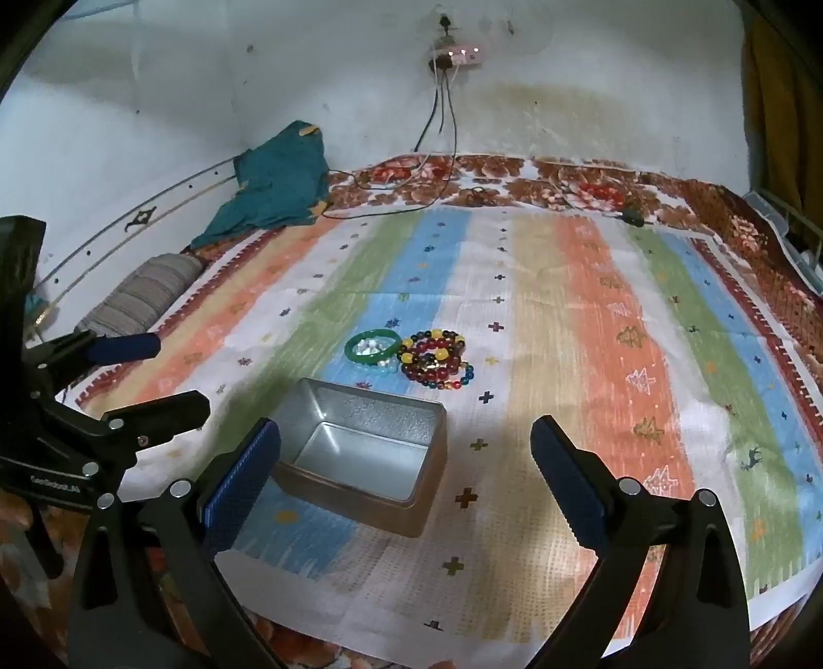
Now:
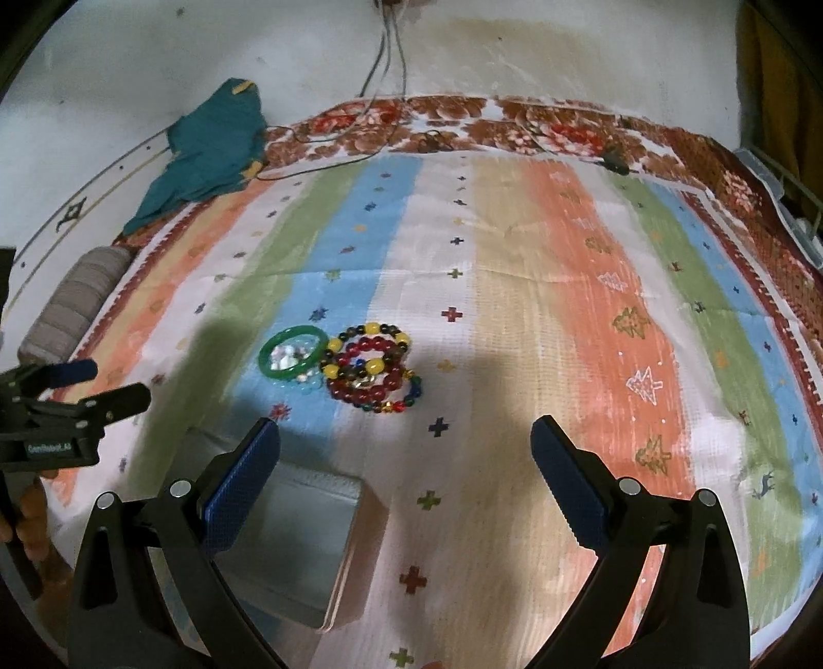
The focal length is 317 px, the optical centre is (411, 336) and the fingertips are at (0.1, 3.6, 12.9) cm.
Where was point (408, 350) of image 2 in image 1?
[464, 348]
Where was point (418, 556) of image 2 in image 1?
[471, 481]
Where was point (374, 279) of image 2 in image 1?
[436, 301]
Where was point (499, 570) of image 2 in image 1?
[531, 494]
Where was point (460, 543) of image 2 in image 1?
[502, 474]
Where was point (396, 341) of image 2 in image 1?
[456, 341]
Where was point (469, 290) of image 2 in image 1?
[509, 312]
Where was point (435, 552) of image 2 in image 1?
[483, 479]
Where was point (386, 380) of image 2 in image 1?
[449, 365]
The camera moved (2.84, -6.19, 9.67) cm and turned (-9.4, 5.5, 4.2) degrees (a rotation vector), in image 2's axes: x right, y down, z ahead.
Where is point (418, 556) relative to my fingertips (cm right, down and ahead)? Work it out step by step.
Match in image 1: (471, 481)
Lens distortion: too large to triangulate
Estimated depth ≈ 16.7 cm
Right of the camera ≈ 0.5 cm
Down from the camera ≈ 14.0 cm
From the fingertips = (right, down, depth) − fingertips = (0.5, 14.0, 16.7) − (0.1, 3.6, 12.9) = (0.4, 10.4, 3.8) cm
Between the fingers? no
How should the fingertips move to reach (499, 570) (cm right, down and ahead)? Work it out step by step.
Match in image 1: (531, 494)
Lens distortion: too large to triangulate
Estimated depth ≈ 15.4 cm
Right of the camera ≈ 5.6 cm
Down from the camera ≈ 14.8 cm
From the fingertips = (right, down, depth) − fingertips = (5.6, 14.8, 15.4) − (0.1, 3.6, 12.9) = (5.5, 11.2, 2.5) cm
Between the fingers? no
